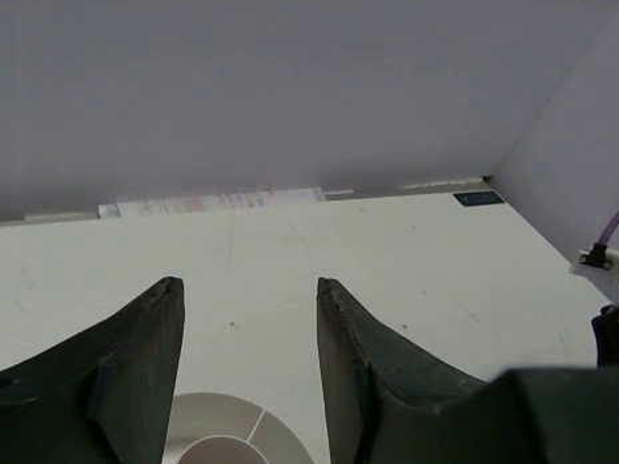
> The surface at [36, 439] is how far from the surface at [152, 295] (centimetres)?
6.6 cm.
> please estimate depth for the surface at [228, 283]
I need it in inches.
22.2 in.
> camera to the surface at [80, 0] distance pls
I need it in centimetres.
43.0 cm.
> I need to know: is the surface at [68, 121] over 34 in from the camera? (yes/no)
No.
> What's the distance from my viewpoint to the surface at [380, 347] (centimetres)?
9.3 cm.
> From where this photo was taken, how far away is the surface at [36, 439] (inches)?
2.3 in.
